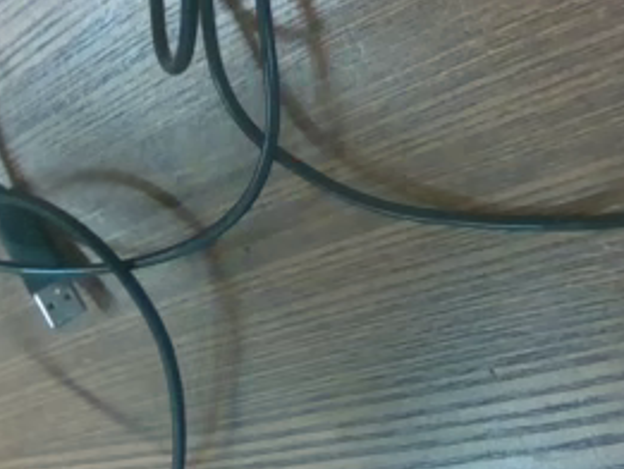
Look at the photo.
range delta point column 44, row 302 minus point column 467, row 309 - 7.3 centimeters
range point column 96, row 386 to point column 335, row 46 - 15.1 centimeters
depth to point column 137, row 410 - 26.5 centimeters
